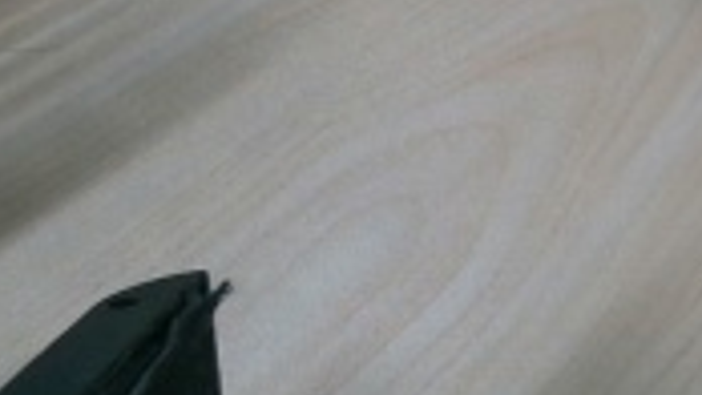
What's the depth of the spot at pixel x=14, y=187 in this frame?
13.6 centimeters
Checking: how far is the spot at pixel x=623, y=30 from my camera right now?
17.0 centimeters
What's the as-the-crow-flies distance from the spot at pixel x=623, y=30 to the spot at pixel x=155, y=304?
12.1 centimeters
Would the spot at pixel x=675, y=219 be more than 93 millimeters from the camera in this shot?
yep
